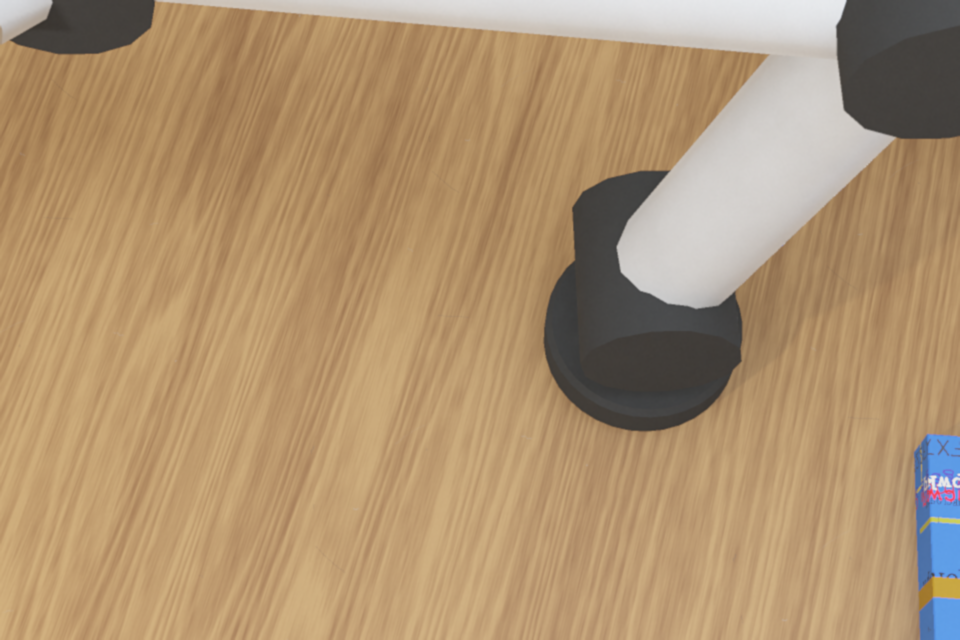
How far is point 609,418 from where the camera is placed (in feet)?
3.83

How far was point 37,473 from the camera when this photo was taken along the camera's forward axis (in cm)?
116.1

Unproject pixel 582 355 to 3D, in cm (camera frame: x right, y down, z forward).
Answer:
(6.3, 2.2, 109.2)

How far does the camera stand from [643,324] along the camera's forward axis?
1.06 meters

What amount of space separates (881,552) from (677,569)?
13.4cm

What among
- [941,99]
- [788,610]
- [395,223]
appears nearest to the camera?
[941,99]

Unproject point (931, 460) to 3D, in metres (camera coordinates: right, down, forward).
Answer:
(0.289, 0.090, 1.139)

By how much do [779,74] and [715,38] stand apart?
5.9 centimetres

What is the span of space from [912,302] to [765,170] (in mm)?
341

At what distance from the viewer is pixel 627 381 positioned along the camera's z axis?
1125 mm

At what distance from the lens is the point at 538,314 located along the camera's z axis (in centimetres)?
121.4

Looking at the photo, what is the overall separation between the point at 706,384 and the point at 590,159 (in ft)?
0.66

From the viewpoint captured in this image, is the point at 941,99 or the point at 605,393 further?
the point at 605,393

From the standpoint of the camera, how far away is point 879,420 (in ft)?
3.90

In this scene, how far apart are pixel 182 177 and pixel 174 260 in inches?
2.55

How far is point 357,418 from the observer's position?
1181mm

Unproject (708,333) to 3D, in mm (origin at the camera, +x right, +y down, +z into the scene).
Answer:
(136, 8, 1059)

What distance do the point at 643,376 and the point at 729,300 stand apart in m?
0.08

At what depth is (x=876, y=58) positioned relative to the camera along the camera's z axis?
2.557ft

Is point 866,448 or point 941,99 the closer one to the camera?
point 941,99

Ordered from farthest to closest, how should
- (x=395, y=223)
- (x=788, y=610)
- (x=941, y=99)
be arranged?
(x=395, y=223) → (x=788, y=610) → (x=941, y=99)

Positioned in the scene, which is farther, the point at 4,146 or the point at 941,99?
the point at 4,146

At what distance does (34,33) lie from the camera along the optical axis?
987 millimetres
